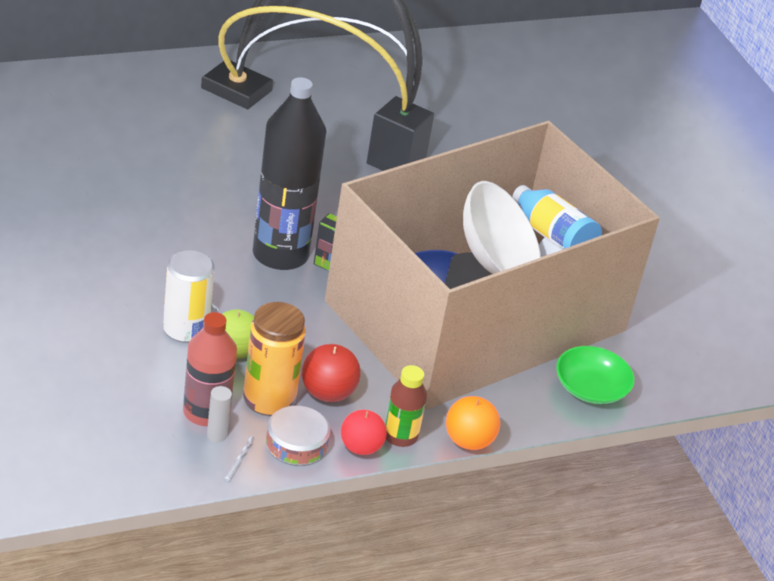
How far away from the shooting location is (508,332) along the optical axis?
246.2cm

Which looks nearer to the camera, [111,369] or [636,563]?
[111,369]

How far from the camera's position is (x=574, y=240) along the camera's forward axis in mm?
2521

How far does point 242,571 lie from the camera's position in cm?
329.7

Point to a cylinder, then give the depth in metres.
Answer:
(218,414), 2.323 metres

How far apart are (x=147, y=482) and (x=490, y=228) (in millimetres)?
638

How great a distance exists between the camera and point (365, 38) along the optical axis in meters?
2.704

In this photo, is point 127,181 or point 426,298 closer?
point 426,298

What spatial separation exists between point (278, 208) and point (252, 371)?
31.1 cm

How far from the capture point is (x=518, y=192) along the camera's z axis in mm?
2619

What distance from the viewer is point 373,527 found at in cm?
342.5

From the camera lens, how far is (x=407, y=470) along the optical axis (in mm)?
2373

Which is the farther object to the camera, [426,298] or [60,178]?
[60,178]

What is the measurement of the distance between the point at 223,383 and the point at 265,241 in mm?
353

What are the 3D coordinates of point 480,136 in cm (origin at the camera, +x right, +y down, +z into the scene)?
(16.0, -26.3, 298.8)

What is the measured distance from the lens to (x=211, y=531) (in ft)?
11.029

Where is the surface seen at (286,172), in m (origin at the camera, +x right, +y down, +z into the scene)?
(-0.145, -0.170, 2.531)

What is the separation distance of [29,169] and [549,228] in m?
0.833
